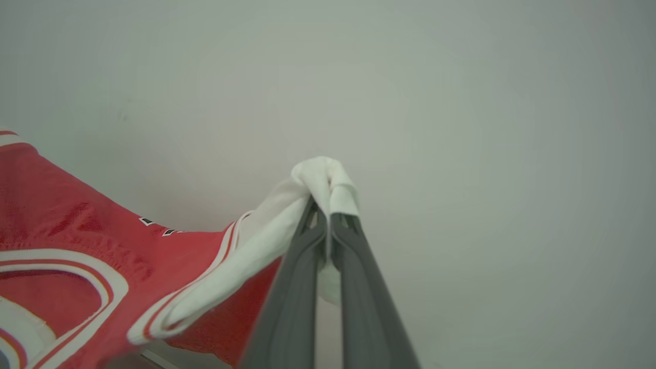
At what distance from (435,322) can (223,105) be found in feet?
1.278

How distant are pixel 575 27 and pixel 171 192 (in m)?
0.508

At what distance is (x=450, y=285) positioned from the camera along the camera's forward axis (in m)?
0.302

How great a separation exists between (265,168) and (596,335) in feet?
1.466

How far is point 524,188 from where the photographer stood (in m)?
0.252

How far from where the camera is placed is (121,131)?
14.45 inches

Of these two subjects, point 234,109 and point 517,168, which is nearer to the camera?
point 517,168

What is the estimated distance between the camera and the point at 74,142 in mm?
402

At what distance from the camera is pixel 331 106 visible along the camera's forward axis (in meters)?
0.279

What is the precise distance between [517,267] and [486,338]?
0.110 metres

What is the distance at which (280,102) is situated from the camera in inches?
11.49

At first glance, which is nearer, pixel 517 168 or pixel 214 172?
pixel 517 168

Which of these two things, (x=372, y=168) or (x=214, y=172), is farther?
(x=214, y=172)

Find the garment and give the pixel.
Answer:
[77,225]

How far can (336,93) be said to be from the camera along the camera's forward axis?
0.274 m

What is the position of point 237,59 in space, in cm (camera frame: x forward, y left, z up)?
(29.2, 10.6, 14.4)

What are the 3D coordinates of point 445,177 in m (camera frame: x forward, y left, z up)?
(0.269, -0.128, 0.005)

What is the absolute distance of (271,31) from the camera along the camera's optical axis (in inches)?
10.76
